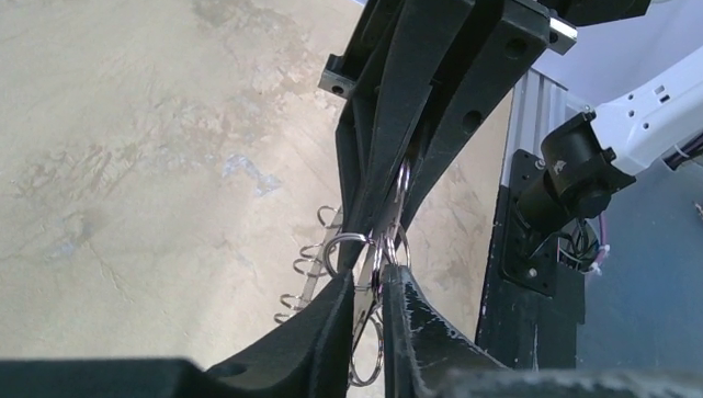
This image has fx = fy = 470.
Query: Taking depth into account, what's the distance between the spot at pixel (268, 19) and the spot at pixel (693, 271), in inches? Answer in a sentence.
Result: The real-world distance between the spot at pixel (268, 19) and the spot at pixel (693, 271) is approximately 26.1 inches.
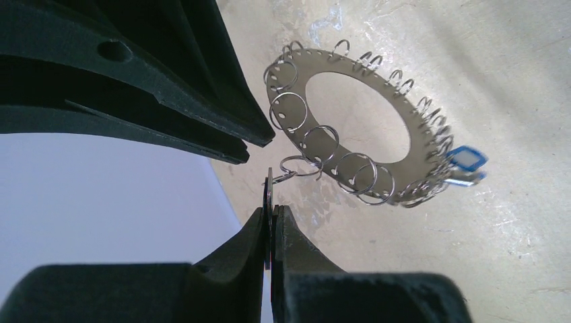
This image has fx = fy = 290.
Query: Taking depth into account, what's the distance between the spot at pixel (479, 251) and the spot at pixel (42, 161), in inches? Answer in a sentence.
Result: The real-world distance between the spot at pixel (479, 251) and the spot at pixel (42, 161) is approximately 28.2 inches.
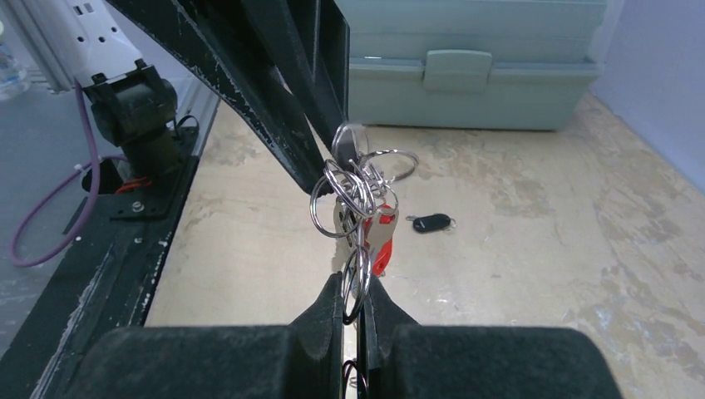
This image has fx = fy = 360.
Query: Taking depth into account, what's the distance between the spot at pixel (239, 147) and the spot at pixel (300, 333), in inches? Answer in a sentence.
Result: The real-world distance between the spot at pixel (239, 147) and the spot at pixel (300, 333) is approximately 20.8 inches.
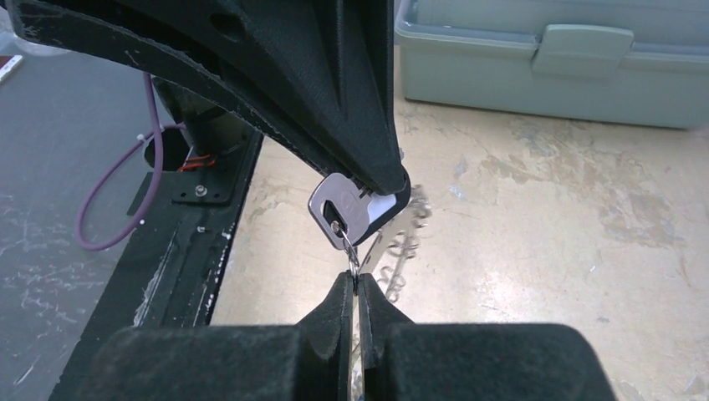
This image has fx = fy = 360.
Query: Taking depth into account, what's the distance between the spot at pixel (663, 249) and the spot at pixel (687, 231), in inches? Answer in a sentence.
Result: The real-world distance between the spot at pixel (663, 249) and the spot at pixel (687, 231) is approximately 1.7 inches.
